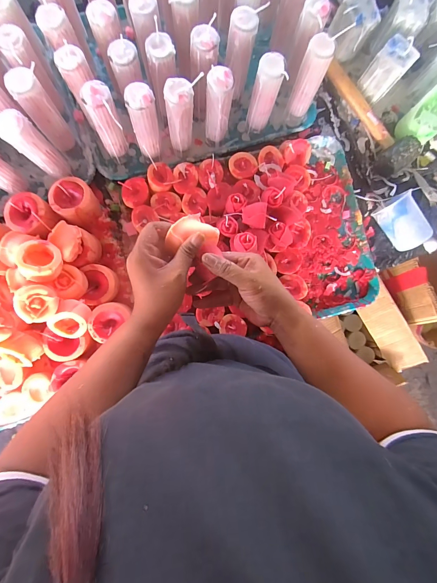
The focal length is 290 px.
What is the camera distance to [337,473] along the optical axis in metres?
0.16

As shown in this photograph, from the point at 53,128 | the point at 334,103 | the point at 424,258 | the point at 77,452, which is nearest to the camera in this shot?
the point at 77,452

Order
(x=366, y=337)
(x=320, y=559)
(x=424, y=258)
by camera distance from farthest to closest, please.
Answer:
(x=424, y=258) → (x=366, y=337) → (x=320, y=559)

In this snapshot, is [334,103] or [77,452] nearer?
[77,452]

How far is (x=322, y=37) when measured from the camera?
43.0cm

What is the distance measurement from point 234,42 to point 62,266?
43.0cm

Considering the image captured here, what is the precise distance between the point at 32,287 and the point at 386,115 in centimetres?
73.5

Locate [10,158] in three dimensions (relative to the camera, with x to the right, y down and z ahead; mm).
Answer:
(-389, -248, 548)

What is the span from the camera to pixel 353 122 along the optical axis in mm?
607

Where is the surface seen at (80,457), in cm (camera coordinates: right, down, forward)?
(-8.1, 9.8, 17.3)

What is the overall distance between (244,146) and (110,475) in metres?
0.57

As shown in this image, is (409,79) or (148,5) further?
(409,79)

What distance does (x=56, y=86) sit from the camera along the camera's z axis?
20.78 inches

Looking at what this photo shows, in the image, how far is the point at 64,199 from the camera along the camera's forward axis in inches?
19.34

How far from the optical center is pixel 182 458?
6.95 inches

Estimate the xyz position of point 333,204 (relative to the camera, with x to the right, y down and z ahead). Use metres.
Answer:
(0.233, -0.175, 0.594)

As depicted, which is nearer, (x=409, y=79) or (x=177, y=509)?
(x=177, y=509)

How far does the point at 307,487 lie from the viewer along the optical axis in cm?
15.9

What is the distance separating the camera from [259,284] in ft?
1.06

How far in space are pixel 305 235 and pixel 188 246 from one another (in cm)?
29.7

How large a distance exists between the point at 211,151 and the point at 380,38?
0.39m

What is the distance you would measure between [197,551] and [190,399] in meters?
0.09

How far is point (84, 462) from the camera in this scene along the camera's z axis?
0.561ft
